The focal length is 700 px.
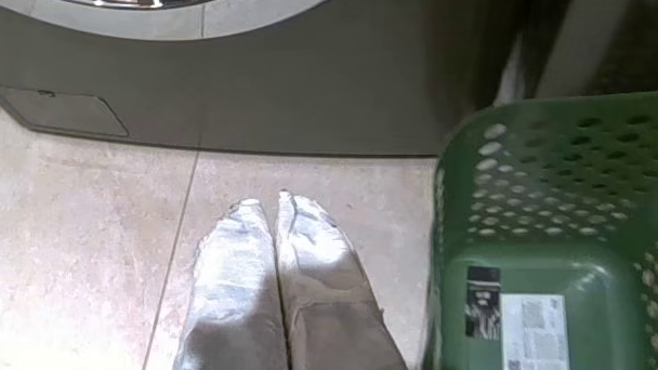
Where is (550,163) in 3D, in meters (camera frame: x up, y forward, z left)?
(0.019, 0.734, -0.213)

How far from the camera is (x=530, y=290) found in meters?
0.892

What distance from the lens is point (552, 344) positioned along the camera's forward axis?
86.7 cm

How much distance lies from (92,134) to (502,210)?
0.567 m

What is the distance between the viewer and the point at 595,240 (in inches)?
34.31

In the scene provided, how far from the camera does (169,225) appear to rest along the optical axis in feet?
3.133

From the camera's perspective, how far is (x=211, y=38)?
72.9cm

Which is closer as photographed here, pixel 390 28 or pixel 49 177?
pixel 390 28

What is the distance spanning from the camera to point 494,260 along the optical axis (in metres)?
0.899

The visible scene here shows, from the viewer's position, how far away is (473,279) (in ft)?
2.937

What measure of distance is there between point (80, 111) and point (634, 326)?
734mm

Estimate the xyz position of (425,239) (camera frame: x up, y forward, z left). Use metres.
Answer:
(-0.070, 0.920, -0.120)

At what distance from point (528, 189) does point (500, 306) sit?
175 millimetres

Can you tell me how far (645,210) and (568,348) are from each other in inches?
7.41

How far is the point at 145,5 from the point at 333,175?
39.0cm

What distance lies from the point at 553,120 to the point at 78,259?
2.089ft

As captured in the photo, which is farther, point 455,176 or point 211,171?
point 211,171

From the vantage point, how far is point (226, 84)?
810mm

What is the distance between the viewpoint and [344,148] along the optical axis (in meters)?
0.944

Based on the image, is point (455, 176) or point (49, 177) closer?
point (455, 176)

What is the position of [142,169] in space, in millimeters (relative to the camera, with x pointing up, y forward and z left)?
(25, 993, 271)
